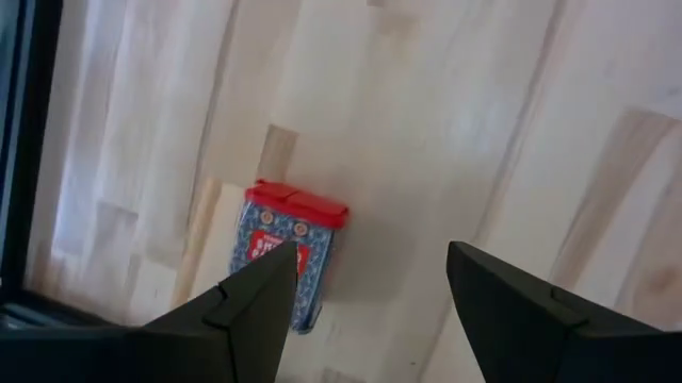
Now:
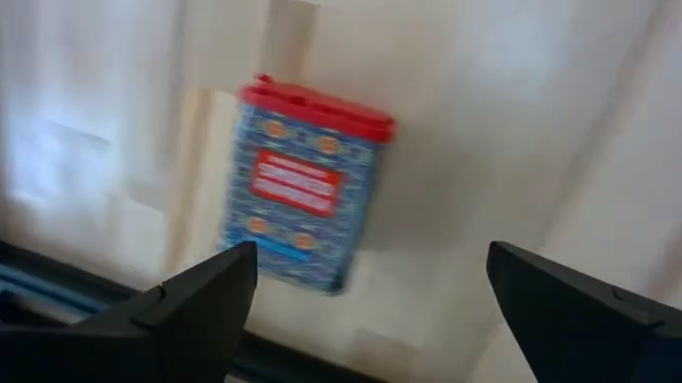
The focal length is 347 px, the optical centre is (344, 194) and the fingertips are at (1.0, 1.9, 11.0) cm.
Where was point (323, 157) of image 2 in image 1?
[297, 237]
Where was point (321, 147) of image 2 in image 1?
[296, 230]
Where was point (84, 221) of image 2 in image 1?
[109, 276]
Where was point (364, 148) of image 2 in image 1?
[325, 231]
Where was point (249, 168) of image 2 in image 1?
[247, 242]
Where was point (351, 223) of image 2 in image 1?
[315, 282]
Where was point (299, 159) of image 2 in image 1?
[282, 237]
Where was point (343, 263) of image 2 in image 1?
[310, 310]
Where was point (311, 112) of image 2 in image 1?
[291, 207]
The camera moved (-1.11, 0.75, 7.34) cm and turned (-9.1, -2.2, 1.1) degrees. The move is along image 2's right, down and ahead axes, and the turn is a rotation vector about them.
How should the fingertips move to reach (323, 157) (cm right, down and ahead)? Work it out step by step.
Same point in image 1: (297, 237)
Lens distortion: small
Without the rotation = (297, 237) rotated by (9.1, 2.2, -1.1) degrees = (311, 182)
Parallax in y = 182 - 157 = 25 px
Pixels from centre = 182 - 194 = -12 px
Depth = (focal length * move down - pixels from centre * move ahead) / parallax = (347 * 0.75 - (-12) * 7.34) / 25 = (260.25 - (-88.08)) / 25 = 348.33 / 25 = 13.9 cm
Right of the camera = (x - centre x) * depth / focal length = (323 - 344) * 13.9 / 347 = -0.8 cm
Down from the camera = (y - centre y) * depth / focal length = (157 - 194) * 13.9 / 347 = -1.5 cm
Offset = (right, down, depth) - fingertips = (-0.8, -1.5, 13.9) - (1.0, 1.9, 11.0) = (-1.8, -3.4, 2.9) cm
Between the fingers? no
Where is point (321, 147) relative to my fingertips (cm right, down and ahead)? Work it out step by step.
Same point in image 1: (296, 230)
Lens distortion: small
Without the rotation = (296, 230) rotated by (9.1, 2.2, -1.1) degrees = (310, 175)
Parallax in y = 175 - 147 = 28 px
Pixels from centre = 175 - 194 = -19 px
Depth = (focal length * move down - pixels from centre * move ahead) / parallax = (347 * 0.75 - (-19) * 7.34) / 28 = (260.25 - (-139.46)) / 28 = 399.71 / 28 = 14.3 cm
Right of the camera = (x - centre x) * depth / focal length = (321 - 344) * 14.3 / 347 = -0.9 cm
Down from the camera = (y - centre y) * depth / focal length = (147 - 194) * 14.3 / 347 = -1.9 cm
Offset = (right, down, depth) - fingertips = (-0.9, -1.9, 14.3) - (1.0, 1.9, 11.0) = (-1.9, -3.8, 3.3) cm
Between the fingers? no
